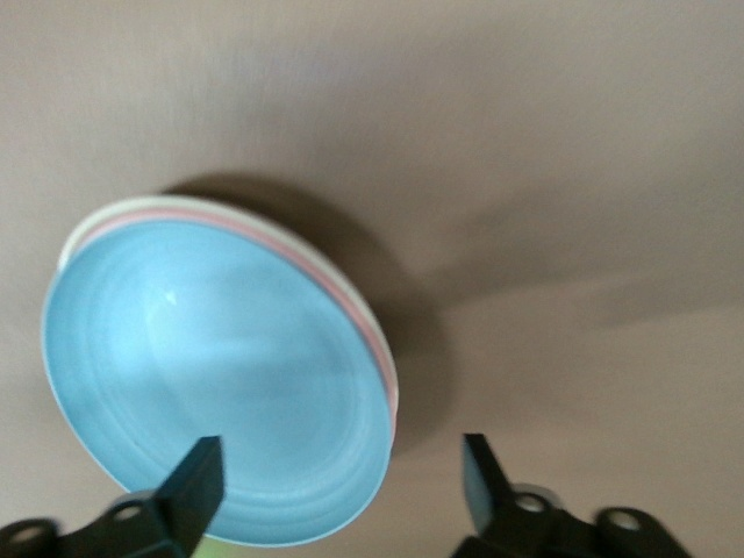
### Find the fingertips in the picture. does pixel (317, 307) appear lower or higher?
higher

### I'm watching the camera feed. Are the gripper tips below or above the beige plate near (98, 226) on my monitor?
below

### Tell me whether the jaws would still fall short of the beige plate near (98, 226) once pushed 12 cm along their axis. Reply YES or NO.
NO

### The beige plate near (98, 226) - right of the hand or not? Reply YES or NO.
NO

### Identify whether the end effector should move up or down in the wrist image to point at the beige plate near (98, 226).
up

